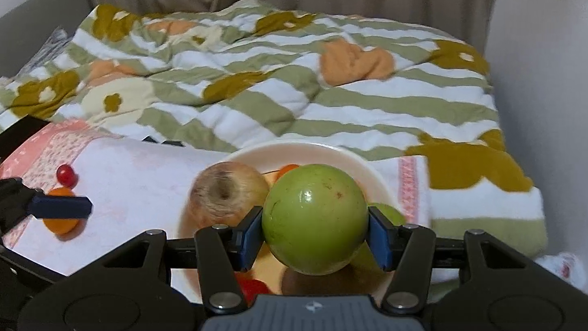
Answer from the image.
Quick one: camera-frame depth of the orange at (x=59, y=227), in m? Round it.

roughly 0.24 metres

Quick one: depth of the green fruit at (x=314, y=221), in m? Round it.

roughly 0.11 metres

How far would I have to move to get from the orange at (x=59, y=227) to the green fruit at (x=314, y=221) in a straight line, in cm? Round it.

roughly 32 centimetres

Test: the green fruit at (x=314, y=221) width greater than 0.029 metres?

yes

